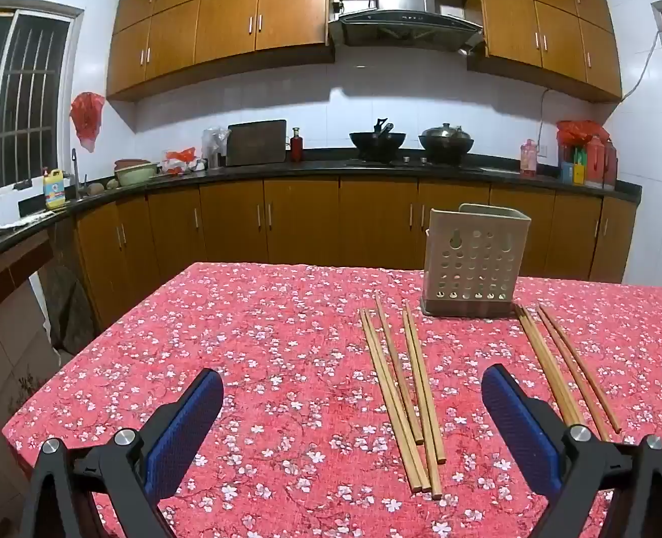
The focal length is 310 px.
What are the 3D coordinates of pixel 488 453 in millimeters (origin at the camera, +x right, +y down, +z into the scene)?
(120, 144, 188)

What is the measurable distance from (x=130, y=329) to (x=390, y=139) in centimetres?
150.7

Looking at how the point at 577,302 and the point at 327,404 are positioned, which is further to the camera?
the point at 577,302

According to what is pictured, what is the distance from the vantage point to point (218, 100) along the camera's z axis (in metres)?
1.866

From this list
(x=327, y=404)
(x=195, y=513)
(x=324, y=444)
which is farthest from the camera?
(x=327, y=404)

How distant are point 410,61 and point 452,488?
215.9 centimetres

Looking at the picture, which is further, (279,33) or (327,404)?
(279,33)

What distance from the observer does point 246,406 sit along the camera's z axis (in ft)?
0.832

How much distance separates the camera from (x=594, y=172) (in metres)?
1.386

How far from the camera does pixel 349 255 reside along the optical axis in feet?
5.167

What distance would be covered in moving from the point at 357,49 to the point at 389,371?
6.774 ft

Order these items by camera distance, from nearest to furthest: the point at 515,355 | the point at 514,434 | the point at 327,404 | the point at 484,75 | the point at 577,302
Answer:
the point at 514,434 < the point at 327,404 < the point at 515,355 < the point at 577,302 < the point at 484,75

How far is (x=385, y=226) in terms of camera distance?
1499 millimetres

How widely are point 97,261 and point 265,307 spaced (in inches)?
51.06

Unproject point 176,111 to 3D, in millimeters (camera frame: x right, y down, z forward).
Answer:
(-1169, -1179, 1911)

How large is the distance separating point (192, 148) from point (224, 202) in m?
0.828

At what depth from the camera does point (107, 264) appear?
1271mm

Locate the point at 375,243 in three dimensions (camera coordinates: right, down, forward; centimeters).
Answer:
(21.9, -13.0, 153.8)

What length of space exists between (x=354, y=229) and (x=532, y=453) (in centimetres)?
148.2

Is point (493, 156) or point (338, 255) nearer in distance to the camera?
point (338, 255)

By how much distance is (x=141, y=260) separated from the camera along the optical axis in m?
1.549

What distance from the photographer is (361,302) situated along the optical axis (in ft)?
1.444

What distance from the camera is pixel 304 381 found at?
28.6cm
